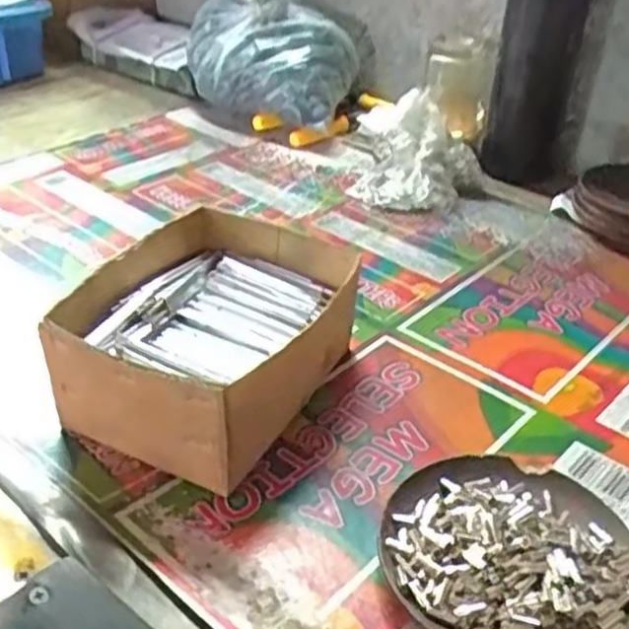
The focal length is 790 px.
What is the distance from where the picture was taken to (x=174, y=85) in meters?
0.860

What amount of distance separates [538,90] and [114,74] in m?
0.445

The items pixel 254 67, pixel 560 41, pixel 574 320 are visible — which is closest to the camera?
pixel 574 320

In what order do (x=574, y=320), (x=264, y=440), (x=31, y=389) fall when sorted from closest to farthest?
1. (x=264, y=440)
2. (x=574, y=320)
3. (x=31, y=389)

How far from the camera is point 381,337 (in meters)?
0.510

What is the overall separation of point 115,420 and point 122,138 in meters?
0.415

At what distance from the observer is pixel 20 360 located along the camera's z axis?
0.595 m

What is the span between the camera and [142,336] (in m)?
0.438

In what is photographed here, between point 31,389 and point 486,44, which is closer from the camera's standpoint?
point 31,389

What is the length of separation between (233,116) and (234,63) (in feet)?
0.188

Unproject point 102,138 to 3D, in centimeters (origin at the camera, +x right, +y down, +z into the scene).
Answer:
(-19.8, -16.4, 73.7)

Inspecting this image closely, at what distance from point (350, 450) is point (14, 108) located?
0.568 meters

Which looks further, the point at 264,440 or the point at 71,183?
the point at 71,183

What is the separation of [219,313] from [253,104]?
0.366 m

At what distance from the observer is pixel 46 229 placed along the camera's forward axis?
2.017ft

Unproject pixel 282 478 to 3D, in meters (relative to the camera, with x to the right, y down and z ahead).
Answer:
(-0.017, 0.085, 0.405)

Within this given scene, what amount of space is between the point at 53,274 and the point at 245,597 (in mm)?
315

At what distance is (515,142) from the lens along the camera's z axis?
28.50 inches

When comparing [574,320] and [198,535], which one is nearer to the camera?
[198,535]

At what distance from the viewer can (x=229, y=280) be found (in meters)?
0.480

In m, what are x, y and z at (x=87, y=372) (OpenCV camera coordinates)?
(-0.110, 0.028, 0.378)

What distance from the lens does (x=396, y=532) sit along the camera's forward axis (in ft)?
1.176

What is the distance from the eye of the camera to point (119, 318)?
1.424 ft
